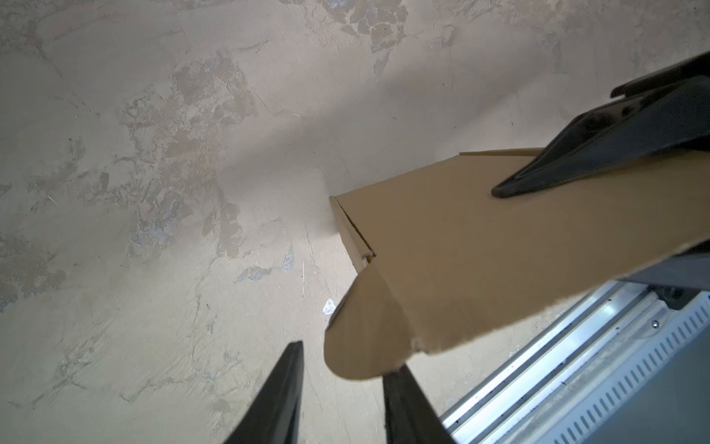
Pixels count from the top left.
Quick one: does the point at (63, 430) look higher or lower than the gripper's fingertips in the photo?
Lower

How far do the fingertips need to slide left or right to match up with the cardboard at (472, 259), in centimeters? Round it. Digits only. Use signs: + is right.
+5

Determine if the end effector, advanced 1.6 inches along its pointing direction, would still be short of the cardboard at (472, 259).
No

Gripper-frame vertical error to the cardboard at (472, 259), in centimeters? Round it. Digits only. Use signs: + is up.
+3

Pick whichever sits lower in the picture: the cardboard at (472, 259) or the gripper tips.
The gripper tips

